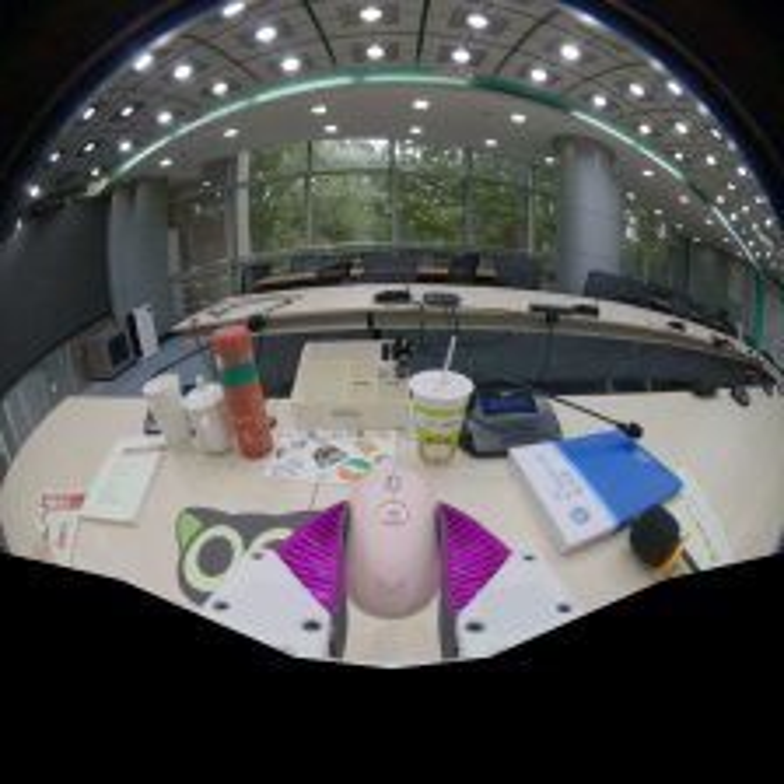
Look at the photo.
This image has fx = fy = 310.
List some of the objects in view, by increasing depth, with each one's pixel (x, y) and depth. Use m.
blue and white book: [589, 488]; 0.362 m
white cup: [439, 404]; 0.405 m
red thermos bottle: [239, 376]; 0.423 m
black conference microphone: [635, 432]; 0.428 m
white cup: [162, 397]; 0.428 m
white cup: [208, 418]; 0.441 m
colorful sticker sheet: [313, 456]; 0.493 m
beige storage box: [337, 386]; 0.582 m

